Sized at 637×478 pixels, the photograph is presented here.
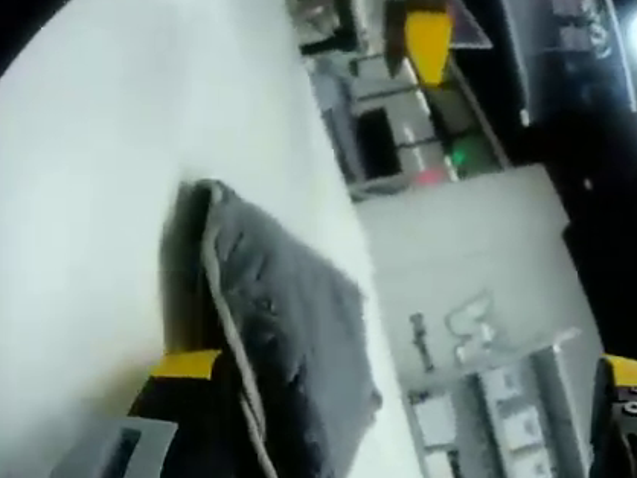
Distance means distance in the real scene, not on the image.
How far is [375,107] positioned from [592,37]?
3985mm

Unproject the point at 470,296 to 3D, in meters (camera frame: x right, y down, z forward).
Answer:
(1.300, 0.526, 2.579)

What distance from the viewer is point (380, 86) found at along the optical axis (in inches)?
170.50

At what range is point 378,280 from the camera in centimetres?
282.3

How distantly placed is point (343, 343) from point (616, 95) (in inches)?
31.24

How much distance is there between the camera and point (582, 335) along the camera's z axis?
6.983ft

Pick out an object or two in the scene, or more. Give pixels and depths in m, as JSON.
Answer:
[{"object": "towel", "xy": [276, 343], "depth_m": 0.123}]

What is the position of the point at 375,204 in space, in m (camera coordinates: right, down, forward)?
(0.533, -0.320, 2.978)

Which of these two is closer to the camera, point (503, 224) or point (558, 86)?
point (558, 86)

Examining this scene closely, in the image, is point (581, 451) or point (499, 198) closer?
point (581, 451)

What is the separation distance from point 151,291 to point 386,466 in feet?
1.53

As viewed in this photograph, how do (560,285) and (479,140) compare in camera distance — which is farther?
(479,140)

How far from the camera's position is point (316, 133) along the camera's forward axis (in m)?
0.60

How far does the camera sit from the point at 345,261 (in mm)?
607

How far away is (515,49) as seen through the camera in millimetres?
487

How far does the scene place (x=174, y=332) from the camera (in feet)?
0.38

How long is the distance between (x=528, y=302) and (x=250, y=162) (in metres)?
2.95

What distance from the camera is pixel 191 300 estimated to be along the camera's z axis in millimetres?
134
